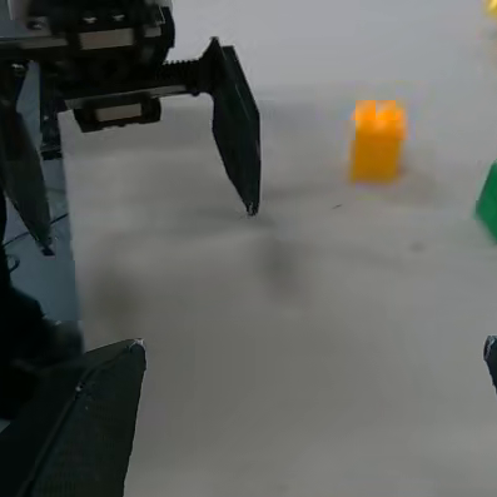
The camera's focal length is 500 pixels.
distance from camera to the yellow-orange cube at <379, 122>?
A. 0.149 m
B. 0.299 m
B
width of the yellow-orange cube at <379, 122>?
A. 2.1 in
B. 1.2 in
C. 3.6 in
B
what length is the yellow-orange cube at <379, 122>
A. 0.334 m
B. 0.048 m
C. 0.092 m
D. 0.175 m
B
